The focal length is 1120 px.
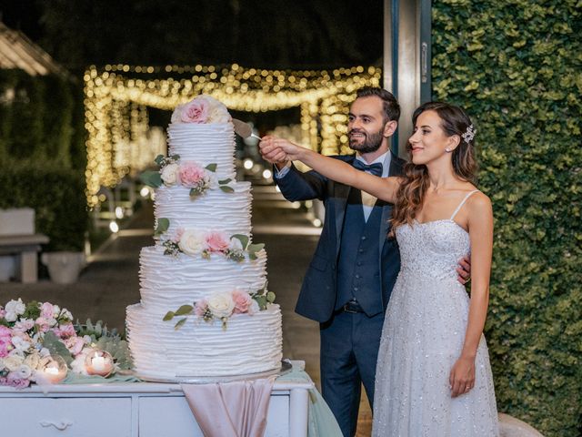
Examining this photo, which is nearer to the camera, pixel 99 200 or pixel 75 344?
pixel 75 344

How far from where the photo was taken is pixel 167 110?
1801 inches

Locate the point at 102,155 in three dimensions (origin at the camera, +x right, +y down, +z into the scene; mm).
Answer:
(-4002, -1341, 23797)

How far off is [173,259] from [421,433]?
135 centimetres

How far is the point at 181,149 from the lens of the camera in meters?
4.71

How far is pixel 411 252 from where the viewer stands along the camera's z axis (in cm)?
496

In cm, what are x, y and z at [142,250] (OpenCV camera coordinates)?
(-64, 14, 481)

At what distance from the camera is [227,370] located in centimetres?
459

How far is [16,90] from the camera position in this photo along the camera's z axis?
756 inches

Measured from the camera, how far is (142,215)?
2891 cm

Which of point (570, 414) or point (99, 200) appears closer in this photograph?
point (570, 414)

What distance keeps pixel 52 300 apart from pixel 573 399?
7.71 metres

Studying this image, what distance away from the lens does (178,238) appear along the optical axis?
462 cm

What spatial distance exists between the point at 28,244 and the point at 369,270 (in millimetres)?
10499

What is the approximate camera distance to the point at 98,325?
531 centimetres

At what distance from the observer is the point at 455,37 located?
671 cm

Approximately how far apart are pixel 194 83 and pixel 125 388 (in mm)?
26775

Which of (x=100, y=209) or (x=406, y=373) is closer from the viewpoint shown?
(x=406, y=373)

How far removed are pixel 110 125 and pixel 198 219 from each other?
72.3ft

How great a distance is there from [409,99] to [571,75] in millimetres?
1001

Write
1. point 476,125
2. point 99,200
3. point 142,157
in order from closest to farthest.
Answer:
1. point 476,125
2. point 99,200
3. point 142,157

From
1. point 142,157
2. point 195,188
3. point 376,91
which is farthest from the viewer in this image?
point 142,157

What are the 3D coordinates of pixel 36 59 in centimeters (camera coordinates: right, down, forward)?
(-488, -305, 2153)
